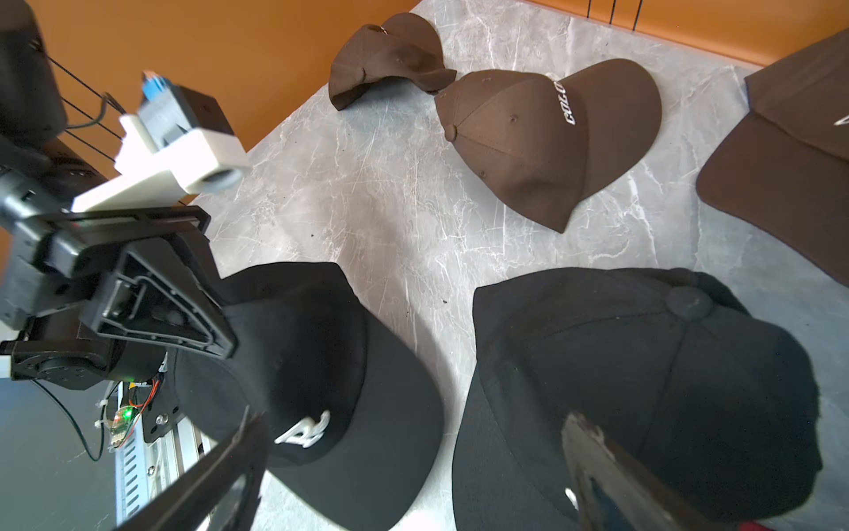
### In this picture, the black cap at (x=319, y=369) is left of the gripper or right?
left

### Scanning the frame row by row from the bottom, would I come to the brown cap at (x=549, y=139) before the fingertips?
no

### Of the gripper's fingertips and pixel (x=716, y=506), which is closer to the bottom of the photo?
pixel (x=716, y=506)

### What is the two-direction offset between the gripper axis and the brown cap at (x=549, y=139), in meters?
0.126m to the right, 0.057m up

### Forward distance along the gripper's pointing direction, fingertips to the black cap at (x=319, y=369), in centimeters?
approximately 12.0cm

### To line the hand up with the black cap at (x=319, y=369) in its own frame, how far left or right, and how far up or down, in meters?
0.081m to the left, 0.099m down

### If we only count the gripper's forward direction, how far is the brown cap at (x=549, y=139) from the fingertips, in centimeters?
approximately 24.0cm

